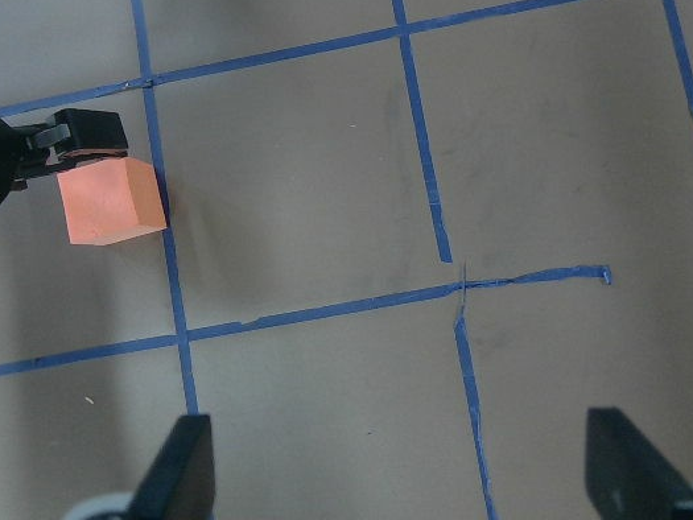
> How far am I from the orange block seen at (111,195), measured at the fingertips (mm)? Tell me briefly.
roughly 395 mm
